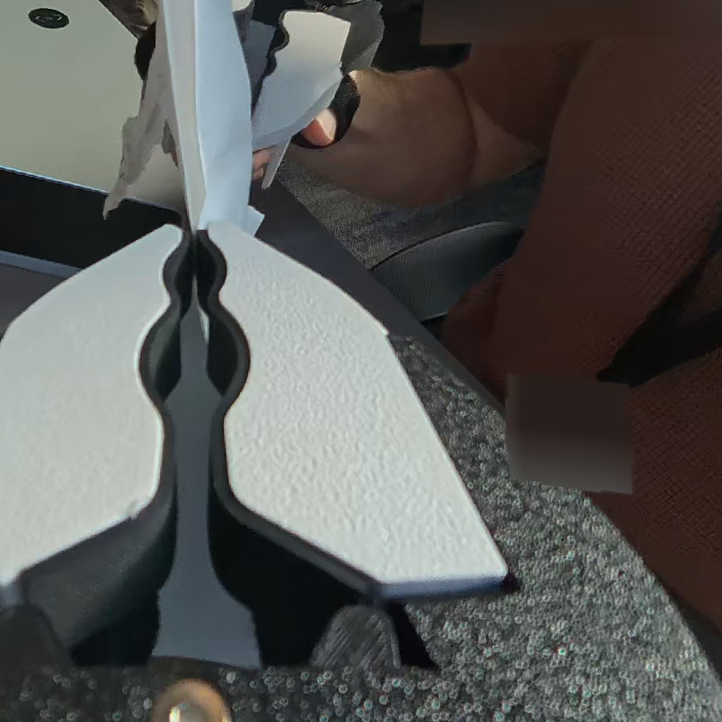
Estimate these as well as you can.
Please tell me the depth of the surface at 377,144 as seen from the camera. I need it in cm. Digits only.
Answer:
48.2
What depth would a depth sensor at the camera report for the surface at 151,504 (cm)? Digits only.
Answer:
7.0
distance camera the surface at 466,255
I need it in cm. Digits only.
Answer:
70.3
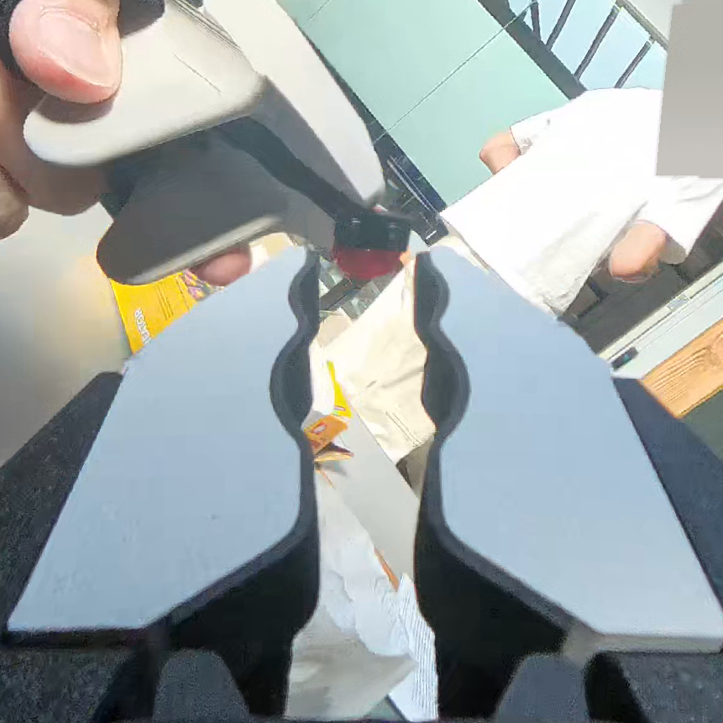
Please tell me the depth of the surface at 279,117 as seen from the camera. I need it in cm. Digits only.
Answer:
13.9
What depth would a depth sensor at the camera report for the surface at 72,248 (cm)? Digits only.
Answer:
42.2
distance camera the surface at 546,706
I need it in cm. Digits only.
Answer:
5.9
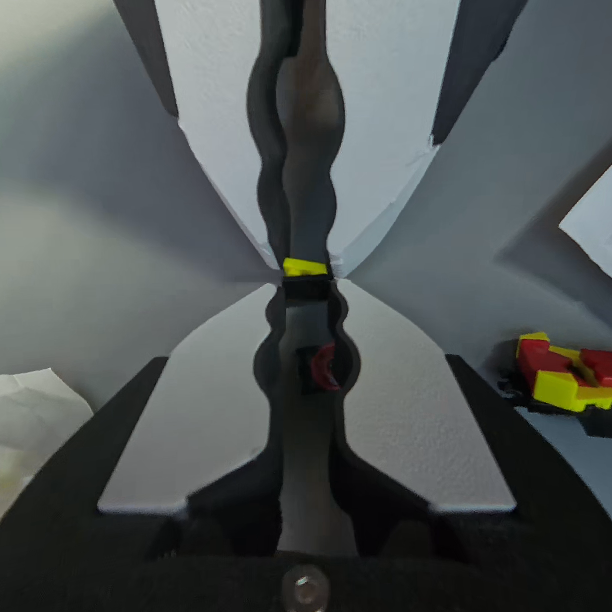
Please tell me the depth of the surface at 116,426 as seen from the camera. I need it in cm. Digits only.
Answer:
7.7
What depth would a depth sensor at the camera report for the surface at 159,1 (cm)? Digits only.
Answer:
9.3
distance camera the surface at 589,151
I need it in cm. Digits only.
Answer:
13.9
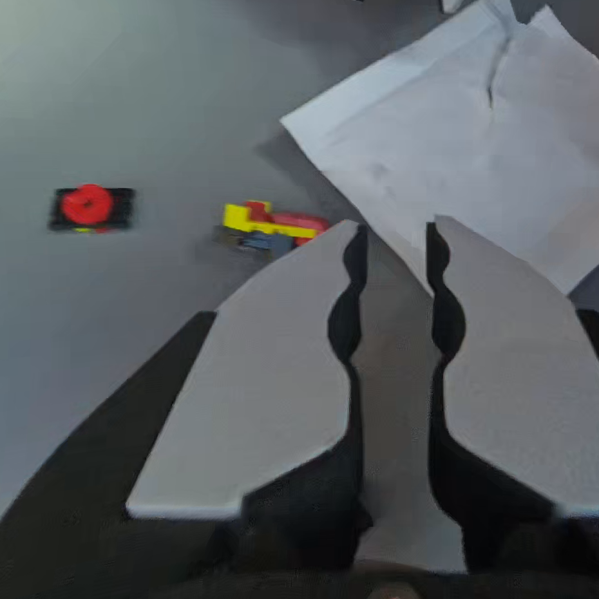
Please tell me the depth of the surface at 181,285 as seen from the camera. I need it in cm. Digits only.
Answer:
21.1
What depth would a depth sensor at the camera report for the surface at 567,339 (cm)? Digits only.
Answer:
8.1
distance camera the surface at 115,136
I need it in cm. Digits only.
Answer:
23.3
